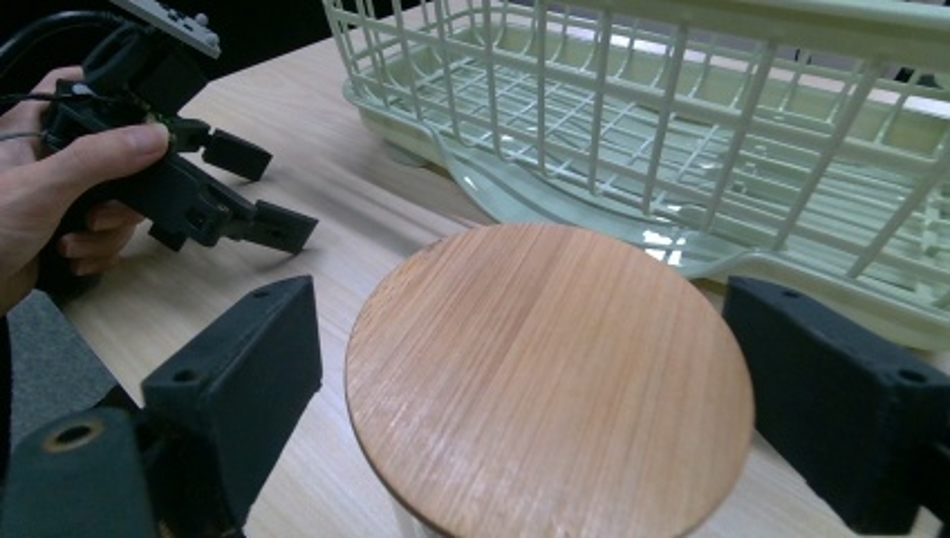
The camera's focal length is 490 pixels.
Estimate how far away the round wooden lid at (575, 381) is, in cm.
7.9
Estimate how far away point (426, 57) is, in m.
0.409
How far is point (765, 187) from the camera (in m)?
0.268
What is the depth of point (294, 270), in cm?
28.5
